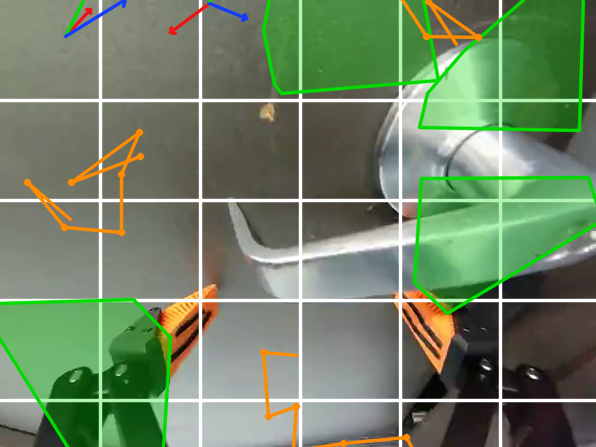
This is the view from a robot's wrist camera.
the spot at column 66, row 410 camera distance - 0.08 m.
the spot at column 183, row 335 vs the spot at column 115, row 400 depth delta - 0.04 m.
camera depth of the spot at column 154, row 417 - 0.08 m.
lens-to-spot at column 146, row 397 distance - 0.09 m.
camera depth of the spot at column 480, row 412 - 0.08 m.
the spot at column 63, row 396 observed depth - 0.09 m.
